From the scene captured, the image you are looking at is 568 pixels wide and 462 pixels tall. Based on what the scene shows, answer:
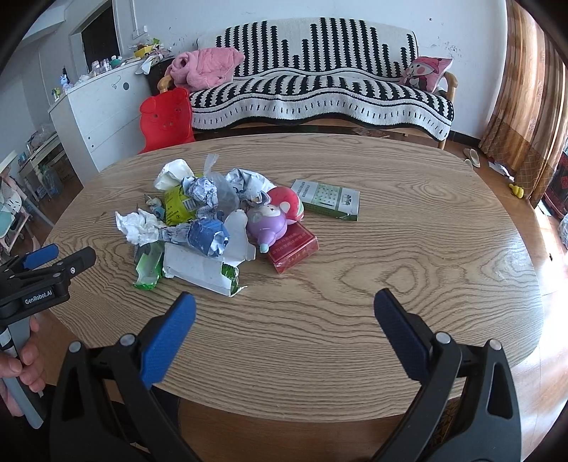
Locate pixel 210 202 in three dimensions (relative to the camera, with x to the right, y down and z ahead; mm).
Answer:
(-99, -41, 275)

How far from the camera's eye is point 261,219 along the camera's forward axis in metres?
0.22

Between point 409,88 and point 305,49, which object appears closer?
point 409,88

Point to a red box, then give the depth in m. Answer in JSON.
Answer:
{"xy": [293, 249], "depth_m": 0.241}

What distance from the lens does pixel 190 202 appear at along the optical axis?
0.943ft

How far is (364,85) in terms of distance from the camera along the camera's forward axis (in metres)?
0.82

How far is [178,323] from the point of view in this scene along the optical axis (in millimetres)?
84

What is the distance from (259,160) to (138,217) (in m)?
0.26

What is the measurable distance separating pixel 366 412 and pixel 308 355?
83 mm

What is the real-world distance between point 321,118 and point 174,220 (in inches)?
35.03

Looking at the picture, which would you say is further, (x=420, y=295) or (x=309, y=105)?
(x=309, y=105)

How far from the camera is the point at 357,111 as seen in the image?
855 millimetres

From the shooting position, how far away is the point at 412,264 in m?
0.24

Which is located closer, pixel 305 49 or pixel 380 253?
pixel 380 253

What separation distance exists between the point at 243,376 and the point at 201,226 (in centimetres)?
15.0

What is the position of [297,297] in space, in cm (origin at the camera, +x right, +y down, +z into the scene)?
(1.3, 6.8, 22.5)

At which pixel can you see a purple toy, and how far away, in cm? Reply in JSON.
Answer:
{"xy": [266, 224], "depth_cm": 21.9}

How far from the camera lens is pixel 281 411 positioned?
0.481ft

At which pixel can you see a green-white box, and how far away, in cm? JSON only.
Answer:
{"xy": [327, 199], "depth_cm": 30.4}

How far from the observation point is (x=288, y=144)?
1.513ft
